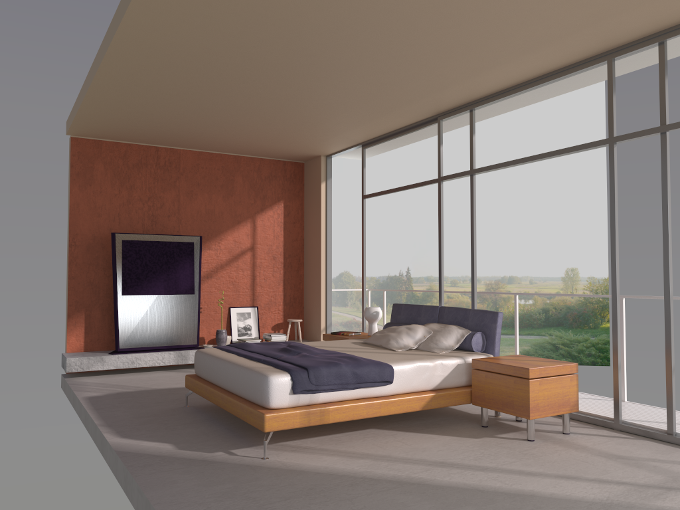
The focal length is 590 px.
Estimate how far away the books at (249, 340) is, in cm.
866.3
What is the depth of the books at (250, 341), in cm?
865.8
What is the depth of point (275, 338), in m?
8.826
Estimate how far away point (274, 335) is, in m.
8.836
